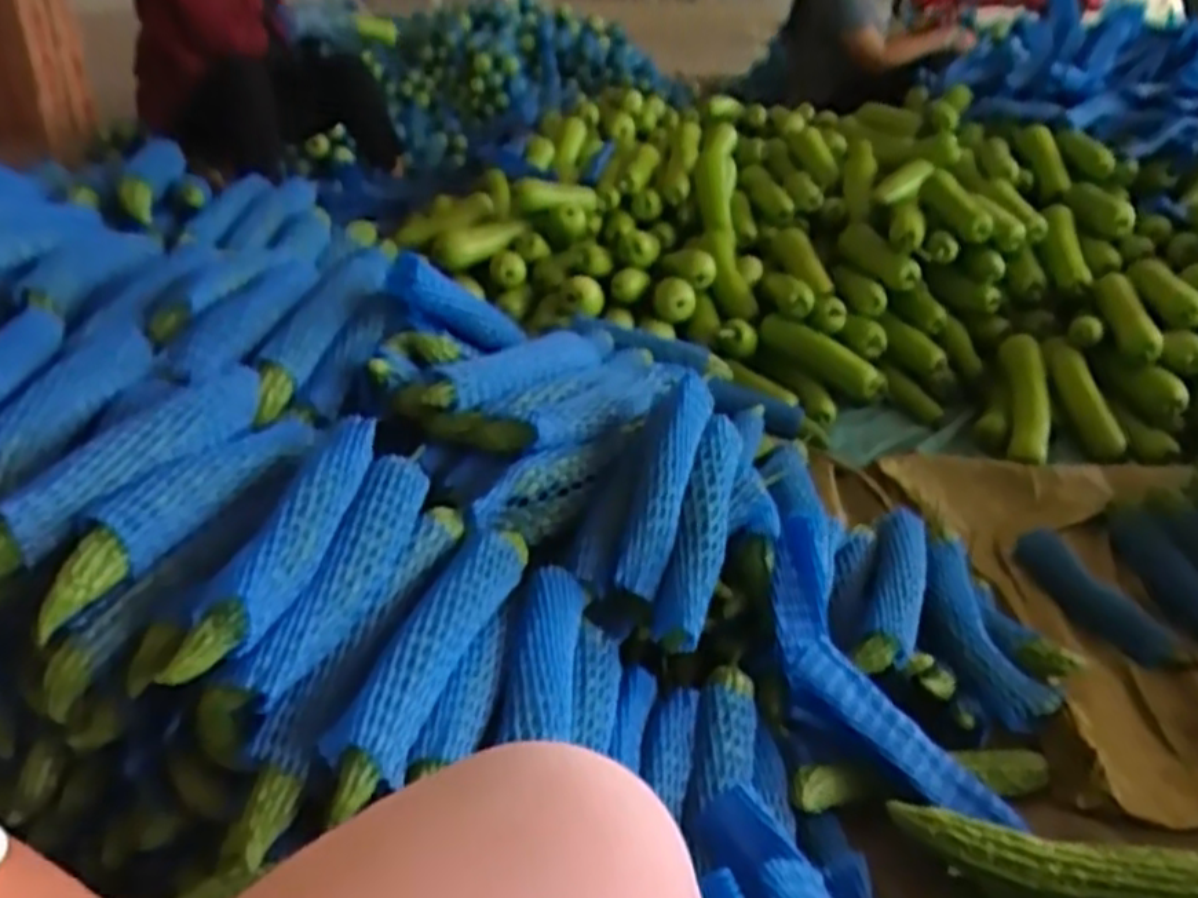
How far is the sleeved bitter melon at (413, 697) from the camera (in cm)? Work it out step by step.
Edges: (505, 529), (325, 825)
Physical size ≈ 26.4 cm
Size in pixels = √((505 - 325)² + (825 - 529)²) = 346 px
Focal length ≈ 920 px
Depth = focal length · physical size / size in pixels = 920 · 26.4 / 346 = 70.2 cm
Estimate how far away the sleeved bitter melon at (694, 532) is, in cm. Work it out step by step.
Edges: (733, 422), (669, 651)
Physical size ≈ 22.3 cm
Size in pixels = √((733 - 669)² + (651 - 422)²) = 238 px
Depth = focal length · physical size / size in pixels = 920 · 22.3 / 238 = 86.2 cm
